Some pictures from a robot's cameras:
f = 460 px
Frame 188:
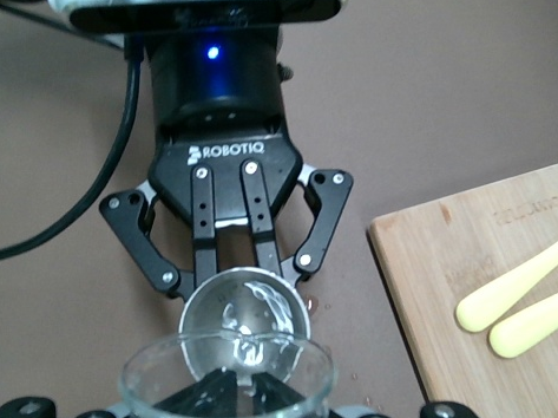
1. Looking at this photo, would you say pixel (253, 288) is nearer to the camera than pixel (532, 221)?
Yes
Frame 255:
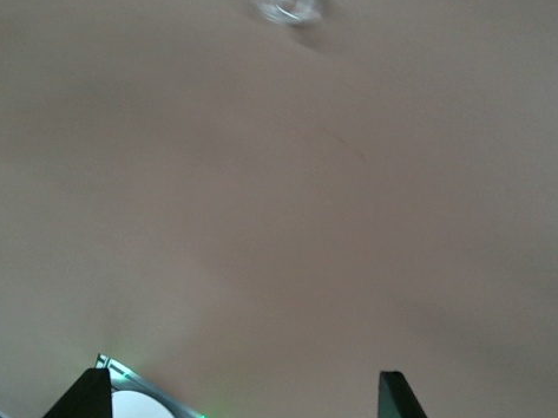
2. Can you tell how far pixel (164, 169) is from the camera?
About 55.6 cm
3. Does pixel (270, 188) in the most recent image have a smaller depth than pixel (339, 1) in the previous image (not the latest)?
No
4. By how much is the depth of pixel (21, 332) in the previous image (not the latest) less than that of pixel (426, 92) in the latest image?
13.0 cm
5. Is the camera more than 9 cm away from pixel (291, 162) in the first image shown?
Yes
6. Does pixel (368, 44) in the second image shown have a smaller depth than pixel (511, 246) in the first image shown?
No
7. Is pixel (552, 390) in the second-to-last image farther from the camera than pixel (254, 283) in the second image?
No
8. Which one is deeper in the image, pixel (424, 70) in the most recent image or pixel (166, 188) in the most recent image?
Pixel (166, 188) in the most recent image
